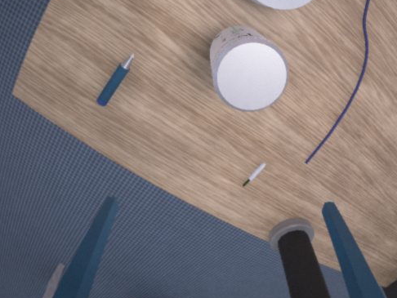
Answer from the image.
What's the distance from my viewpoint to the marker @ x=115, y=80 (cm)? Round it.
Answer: 35
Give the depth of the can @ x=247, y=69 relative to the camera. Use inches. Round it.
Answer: 10
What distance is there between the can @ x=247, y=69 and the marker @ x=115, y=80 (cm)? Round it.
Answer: 19
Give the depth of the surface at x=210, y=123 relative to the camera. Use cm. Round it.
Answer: 40
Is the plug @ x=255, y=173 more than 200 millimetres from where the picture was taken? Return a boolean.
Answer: true
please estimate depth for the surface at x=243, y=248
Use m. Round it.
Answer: 1.88
